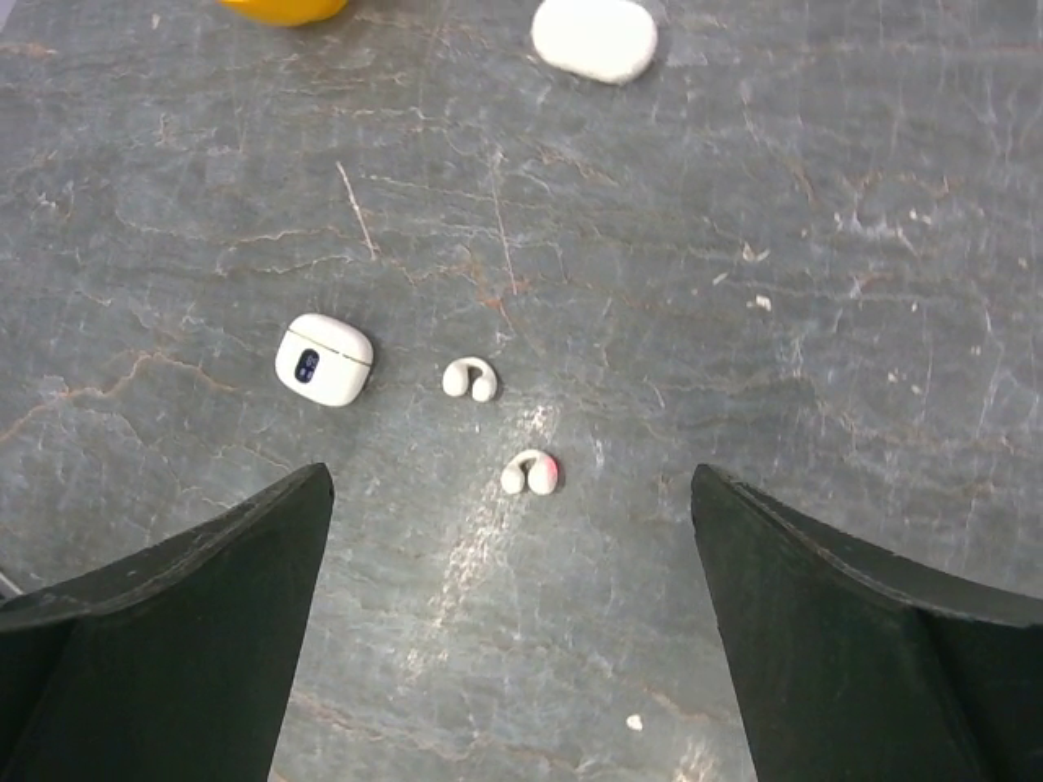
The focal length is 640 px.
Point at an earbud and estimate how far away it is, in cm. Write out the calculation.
Position in the image: (458, 373)
Edges: (444, 373), (496, 383)
Size in pixels = √((496 - 444)² + (383 - 373)²) = 53 px
Real size ≈ 2.8 cm
Distance from the camera = focal length · real size / size in pixels = 640 · 2.8 / 53 = 33.8 cm
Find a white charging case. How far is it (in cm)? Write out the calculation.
Position in the image: (323, 359)
Edges: (282, 339), (365, 380)
Size in pixels = √((365 - 282)² + (380 - 339)²) = 93 px
Real size ≈ 5.3 cm
Distance from the camera = focal length · real size / size in pixels = 640 · 5.3 / 93 = 36.5 cm
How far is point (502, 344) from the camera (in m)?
0.33
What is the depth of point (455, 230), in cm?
35.1
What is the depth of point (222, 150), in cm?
40.9
